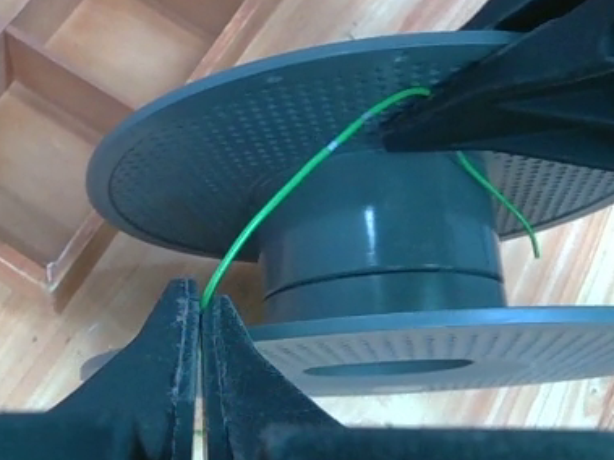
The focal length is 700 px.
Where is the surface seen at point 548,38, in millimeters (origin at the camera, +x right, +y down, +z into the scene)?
(50, -40, 153)

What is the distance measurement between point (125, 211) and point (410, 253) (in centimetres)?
8.8

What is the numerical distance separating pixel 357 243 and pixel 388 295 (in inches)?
0.66

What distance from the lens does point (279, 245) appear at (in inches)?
8.61

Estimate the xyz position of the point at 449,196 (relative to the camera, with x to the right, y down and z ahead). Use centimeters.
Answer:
(4.0, -1.0, 20.9)

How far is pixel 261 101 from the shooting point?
176 millimetres

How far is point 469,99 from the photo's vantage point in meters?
0.17

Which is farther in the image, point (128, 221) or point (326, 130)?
point (128, 221)

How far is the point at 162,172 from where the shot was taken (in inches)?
7.86

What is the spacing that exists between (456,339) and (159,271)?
0.633 feet

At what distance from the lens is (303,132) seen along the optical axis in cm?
18.9

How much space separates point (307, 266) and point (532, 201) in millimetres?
78

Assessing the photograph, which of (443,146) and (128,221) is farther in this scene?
(128,221)

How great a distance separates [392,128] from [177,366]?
0.11 m

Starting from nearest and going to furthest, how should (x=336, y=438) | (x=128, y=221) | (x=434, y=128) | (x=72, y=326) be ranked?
1. (x=336, y=438)
2. (x=434, y=128)
3. (x=128, y=221)
4. (x=72, y=326)

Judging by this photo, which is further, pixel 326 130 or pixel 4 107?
pixel 4 107

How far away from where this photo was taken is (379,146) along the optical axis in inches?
7.89

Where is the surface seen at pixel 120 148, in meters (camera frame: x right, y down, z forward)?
(-0.052, -0.023, 0.188)

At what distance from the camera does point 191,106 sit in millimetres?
175

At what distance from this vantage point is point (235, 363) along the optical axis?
0.10 meters

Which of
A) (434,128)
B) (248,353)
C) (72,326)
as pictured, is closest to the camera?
(248,353)

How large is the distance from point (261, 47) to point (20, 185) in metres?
0.15

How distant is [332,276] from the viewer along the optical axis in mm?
206
